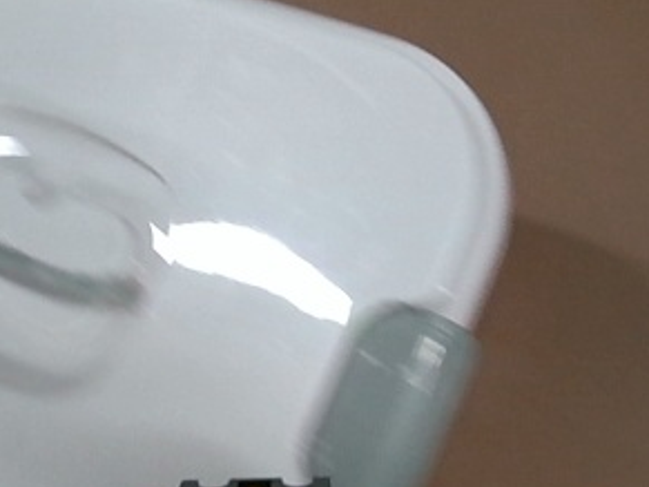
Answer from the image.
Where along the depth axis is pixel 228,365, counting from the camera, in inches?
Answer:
10.9 inches.
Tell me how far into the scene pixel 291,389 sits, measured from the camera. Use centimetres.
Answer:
26.7 centimetres.
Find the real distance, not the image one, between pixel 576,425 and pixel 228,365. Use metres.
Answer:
0.185 metres.
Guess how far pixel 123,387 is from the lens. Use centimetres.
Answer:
28.7 centimetres.
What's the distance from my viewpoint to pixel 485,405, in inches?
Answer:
15.8 inches.
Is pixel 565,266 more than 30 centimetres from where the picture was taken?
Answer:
Yep.
